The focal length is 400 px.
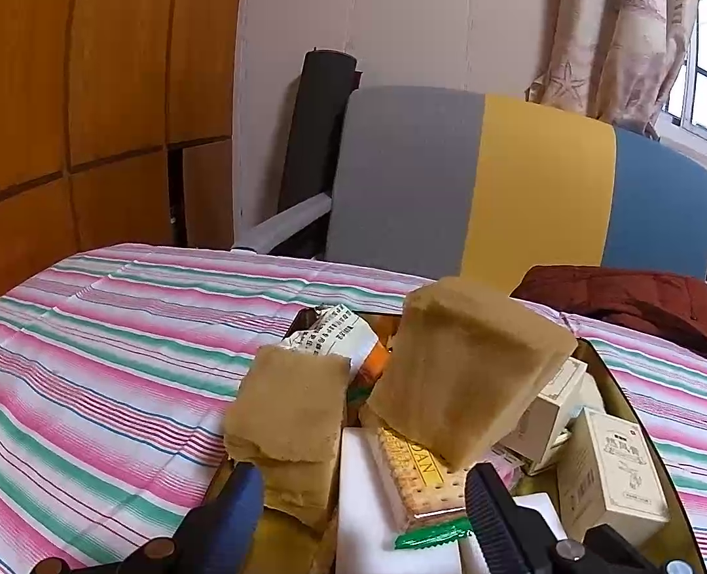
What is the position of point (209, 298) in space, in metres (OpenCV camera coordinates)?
(-0.183, 0.010, 0.492)

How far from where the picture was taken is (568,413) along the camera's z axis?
21.8cm

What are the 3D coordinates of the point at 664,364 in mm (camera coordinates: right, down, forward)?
(413, 81, 410)

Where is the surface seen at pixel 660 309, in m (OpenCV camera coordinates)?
(0.464, 0.010, 0.482)

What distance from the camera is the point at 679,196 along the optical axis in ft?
2.787

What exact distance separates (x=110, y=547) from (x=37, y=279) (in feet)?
1.969

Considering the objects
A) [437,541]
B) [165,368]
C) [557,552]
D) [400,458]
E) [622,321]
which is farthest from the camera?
[622,321]

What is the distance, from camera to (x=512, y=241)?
0.995m

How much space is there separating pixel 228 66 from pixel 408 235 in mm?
946

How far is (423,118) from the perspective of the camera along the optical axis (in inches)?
40.55

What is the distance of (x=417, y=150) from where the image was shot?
1.038m

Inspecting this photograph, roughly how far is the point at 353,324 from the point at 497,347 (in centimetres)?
17.1

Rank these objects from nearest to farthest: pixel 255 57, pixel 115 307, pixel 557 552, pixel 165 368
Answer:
pixel 557 552 < pixel 165 368 < pixel 115 307 < pixel 255 57

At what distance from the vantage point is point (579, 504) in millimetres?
185

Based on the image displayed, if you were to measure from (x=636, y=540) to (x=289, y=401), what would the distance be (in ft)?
0.713

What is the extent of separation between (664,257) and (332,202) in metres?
0.952

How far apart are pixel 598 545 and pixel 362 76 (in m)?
1.407

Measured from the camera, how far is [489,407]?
167mm

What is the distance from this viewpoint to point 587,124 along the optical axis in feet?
3.019

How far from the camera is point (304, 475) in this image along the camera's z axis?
0.588 ft

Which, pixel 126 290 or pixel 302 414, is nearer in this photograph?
pixel 302 414

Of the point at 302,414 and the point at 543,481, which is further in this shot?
the point at 543,481

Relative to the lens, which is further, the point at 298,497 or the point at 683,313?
the point at 683,313
